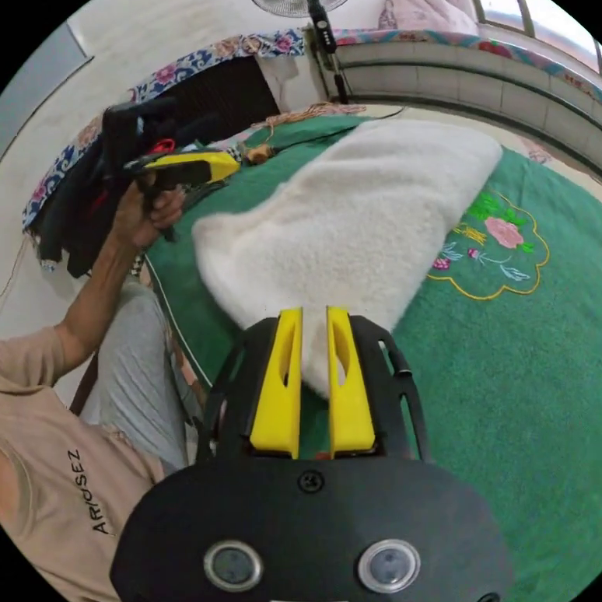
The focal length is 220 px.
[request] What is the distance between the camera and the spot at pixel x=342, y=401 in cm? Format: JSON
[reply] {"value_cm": 6.8}
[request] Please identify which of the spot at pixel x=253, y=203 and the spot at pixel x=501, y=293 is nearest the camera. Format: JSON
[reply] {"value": "spot at pixel x=501, y=293"}
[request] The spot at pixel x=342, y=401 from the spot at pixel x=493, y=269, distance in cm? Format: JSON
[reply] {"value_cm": 26.7}
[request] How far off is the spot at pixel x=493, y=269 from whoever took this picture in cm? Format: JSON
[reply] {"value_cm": 20.1}
